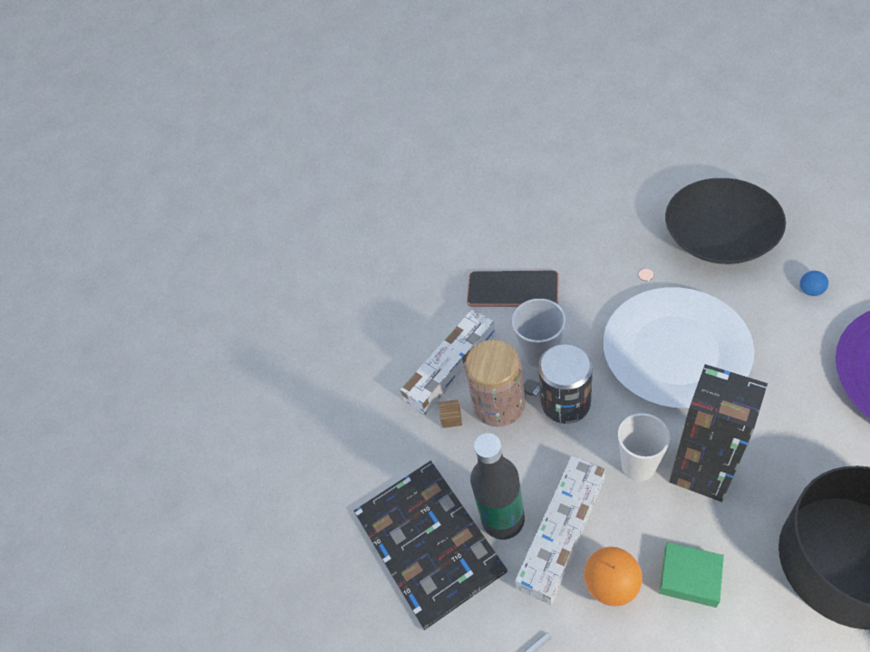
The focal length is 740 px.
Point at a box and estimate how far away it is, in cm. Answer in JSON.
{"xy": [446, 362], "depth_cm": 113.5}
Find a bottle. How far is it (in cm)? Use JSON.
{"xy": [497, 489], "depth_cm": 87.7}
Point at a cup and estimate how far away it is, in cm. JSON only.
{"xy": [642, 443], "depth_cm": 102.1}
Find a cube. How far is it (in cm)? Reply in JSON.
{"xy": [449, 414], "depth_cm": 109.0}
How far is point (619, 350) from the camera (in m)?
1.128
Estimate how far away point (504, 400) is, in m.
1.031
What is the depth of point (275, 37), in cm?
178.8
